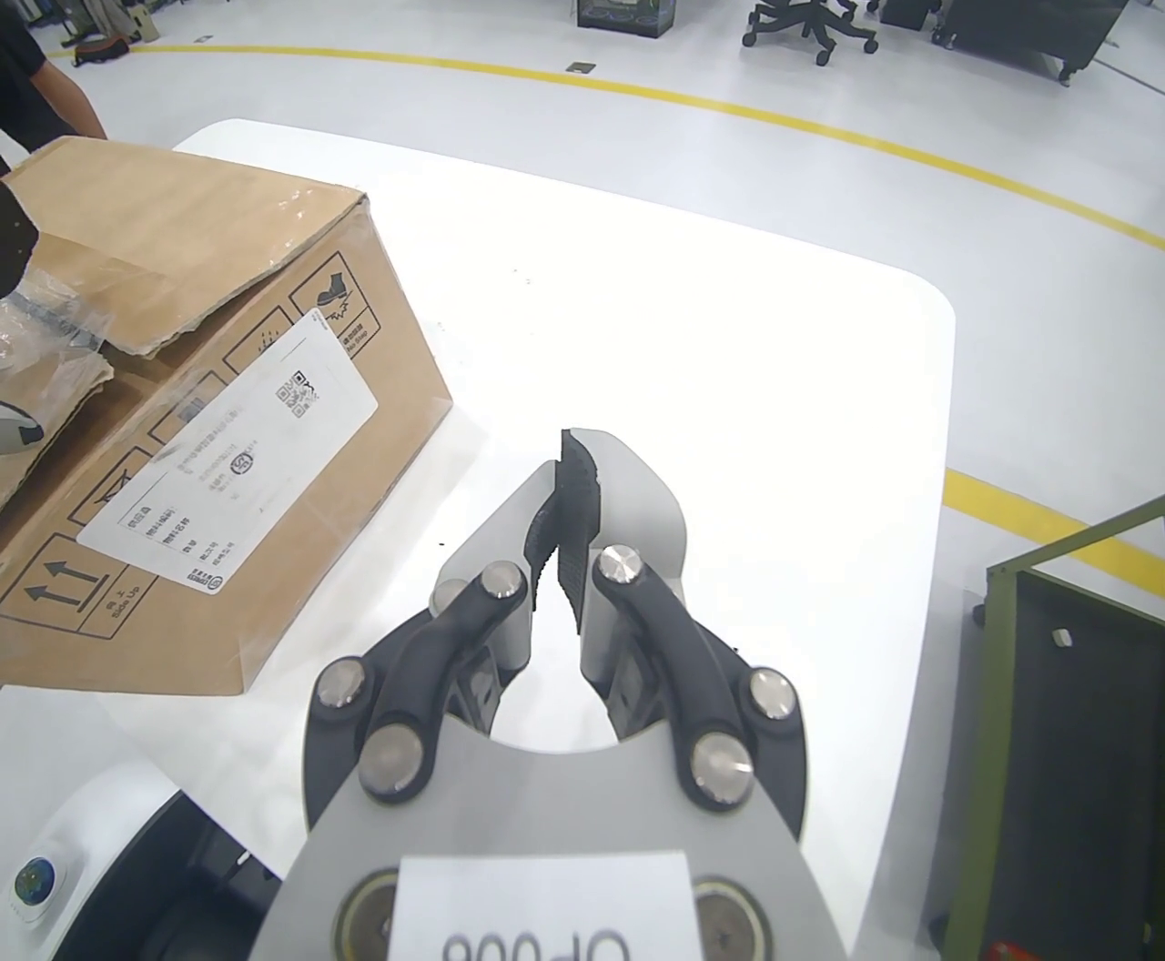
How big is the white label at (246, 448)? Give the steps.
True span: about 12.9 cm
Endpoints: (142, 569), (340, 341)
Span in pixels = sqrt((340 - 142)^2 + (569 - 341)^2) = 302 px
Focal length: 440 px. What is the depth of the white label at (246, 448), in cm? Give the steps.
Distance = focal length * true span / span in pixels = 440 * 12.9 / 302 = 18.8 cm
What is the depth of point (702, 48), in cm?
200.0
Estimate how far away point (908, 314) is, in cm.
35.5
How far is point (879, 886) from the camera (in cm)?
62.4
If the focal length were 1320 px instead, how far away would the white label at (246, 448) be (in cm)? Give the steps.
Distance = focal length * true span / span in pixels = 1320 * 12.9 / 302 = 56.4 cm
